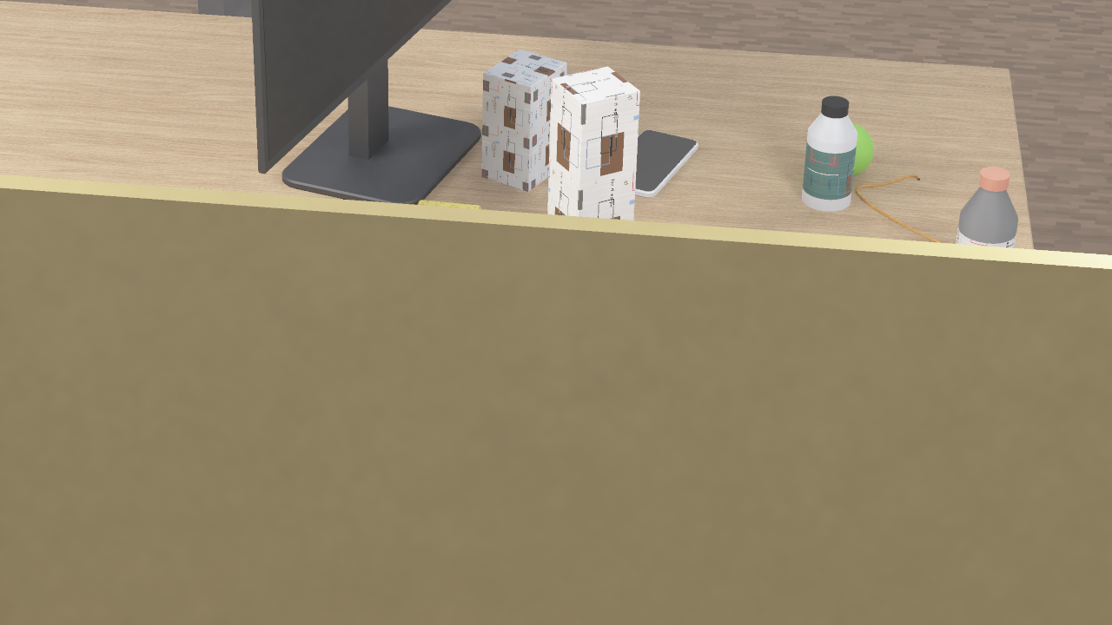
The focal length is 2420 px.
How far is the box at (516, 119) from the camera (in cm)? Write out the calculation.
Real span: about 15.2 cm
Endpoints: (505, 184), (528, 51)
Span in the image = sqrt((528 - 505)^2 + (184 - 51)^2) = 135 px
Distance = focal length * real span / span in the image = 2420 * 15.2 / 135 = 272.5 cm
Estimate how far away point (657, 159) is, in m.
2.799
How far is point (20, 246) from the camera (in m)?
1.780
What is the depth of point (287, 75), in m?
2.496
